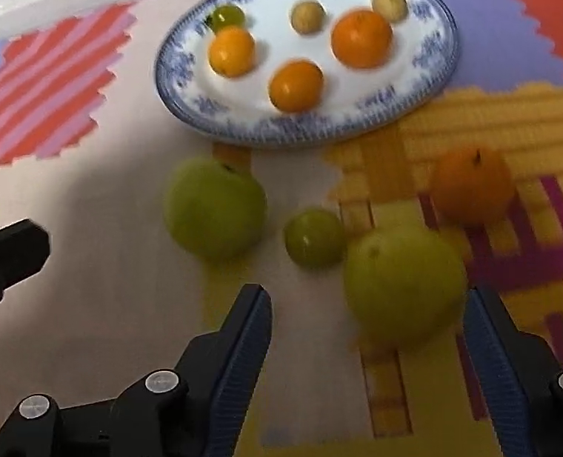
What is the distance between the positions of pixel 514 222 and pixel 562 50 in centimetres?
16.5

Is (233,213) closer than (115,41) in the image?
Yes

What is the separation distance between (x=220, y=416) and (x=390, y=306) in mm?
95

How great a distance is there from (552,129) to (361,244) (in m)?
0.157

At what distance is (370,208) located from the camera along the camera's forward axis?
0.757 feet

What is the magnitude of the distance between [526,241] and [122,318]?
0.206 metres

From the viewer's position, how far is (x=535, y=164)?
0.223m

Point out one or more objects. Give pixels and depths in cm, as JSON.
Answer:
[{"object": "orange", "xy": [470, 185], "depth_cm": 19.2}]

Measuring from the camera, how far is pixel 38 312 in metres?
0.235

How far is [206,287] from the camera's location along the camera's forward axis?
0.224 m

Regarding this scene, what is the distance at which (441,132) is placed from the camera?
248mm

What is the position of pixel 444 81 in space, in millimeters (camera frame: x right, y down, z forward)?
(103, -94, 270)

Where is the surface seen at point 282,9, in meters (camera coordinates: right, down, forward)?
(-0.004, -0.178, 0.345)

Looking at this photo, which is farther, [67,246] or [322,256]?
[67,246]

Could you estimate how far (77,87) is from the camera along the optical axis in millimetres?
346

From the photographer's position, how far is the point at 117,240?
0.251 m

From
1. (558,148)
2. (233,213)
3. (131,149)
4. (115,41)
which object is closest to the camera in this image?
(233,213)

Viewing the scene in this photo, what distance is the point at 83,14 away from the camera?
1.334 feet
